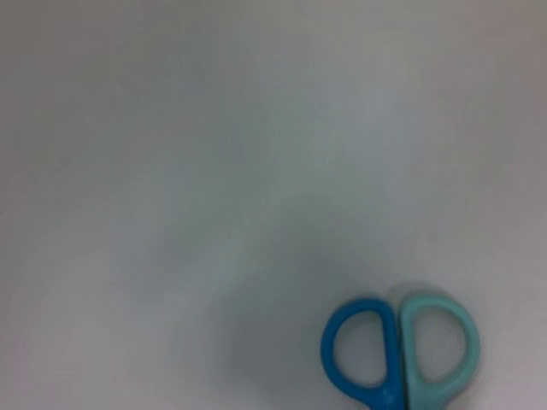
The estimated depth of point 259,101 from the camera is 7.4 inches.
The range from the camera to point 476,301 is 7.2 inches.
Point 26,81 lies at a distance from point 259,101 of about 3.4 inches.
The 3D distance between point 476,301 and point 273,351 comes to 2.9 inches.
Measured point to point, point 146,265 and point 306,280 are 2.3 inches apart.
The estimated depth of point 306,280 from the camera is 7.3 inches.
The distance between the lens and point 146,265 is 7.4 inches.
